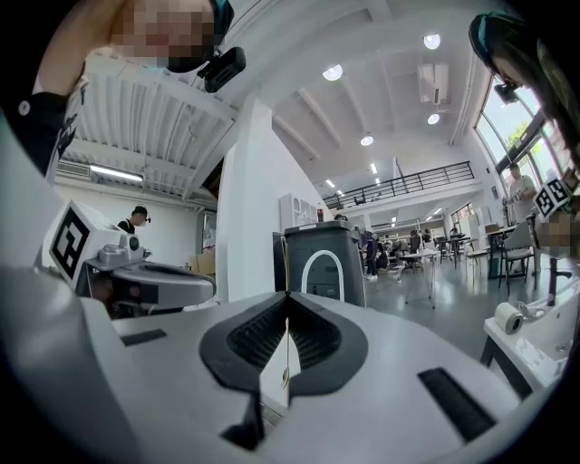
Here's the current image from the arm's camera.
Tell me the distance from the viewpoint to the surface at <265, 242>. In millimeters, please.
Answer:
886 millimeters
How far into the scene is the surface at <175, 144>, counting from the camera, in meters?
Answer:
1.675 meters
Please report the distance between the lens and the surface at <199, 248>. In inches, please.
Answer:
87.0 inches
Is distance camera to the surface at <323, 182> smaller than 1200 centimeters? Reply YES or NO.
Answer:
YES
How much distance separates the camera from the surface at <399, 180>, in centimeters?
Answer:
441.5 centimeters
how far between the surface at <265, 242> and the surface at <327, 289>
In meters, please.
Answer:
0.524 meters
